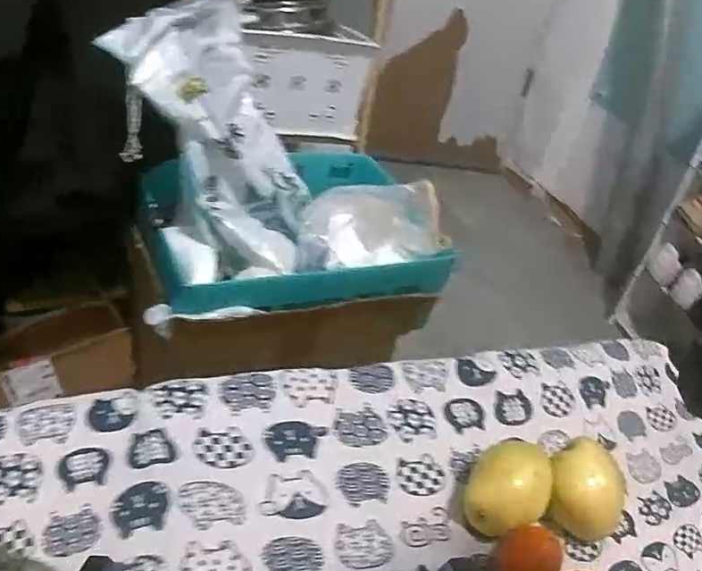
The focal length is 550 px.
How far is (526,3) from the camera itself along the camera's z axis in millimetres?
1646

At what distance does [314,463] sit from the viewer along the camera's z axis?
1.211 feet

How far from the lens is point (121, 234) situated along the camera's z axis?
2.214ft

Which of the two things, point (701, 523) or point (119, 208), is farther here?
point (119, 208)

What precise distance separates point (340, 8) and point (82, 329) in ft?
2.623

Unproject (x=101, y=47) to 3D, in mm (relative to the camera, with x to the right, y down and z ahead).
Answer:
(-225, -245, 460)

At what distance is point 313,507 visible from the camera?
0.342 m

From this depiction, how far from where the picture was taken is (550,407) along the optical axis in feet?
1.543

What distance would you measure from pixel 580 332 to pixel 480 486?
1.078 meters

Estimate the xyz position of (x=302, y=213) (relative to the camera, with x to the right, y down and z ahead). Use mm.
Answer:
(-56, -87, 652)

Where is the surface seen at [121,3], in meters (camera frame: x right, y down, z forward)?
(-0.230, -0.328, 0.512)

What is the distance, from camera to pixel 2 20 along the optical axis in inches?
16.02

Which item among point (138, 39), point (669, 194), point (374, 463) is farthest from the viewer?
point (669, 194)

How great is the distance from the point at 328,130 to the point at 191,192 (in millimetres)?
318

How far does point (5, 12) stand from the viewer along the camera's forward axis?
407 millimetres

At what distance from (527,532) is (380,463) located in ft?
0.392

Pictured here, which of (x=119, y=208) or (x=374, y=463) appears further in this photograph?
(x=119, y=208)

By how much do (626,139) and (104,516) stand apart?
168.3 cm

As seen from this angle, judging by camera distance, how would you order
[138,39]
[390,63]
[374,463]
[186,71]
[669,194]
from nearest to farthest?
1. [374,463]
2. [138,39]
3. [186,71]
4. [669,194]
5. [390,63]

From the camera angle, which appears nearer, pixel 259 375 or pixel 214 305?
pixel 259 375

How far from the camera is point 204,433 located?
14.00 inches

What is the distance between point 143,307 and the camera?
2.119ft

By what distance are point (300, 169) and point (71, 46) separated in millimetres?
384
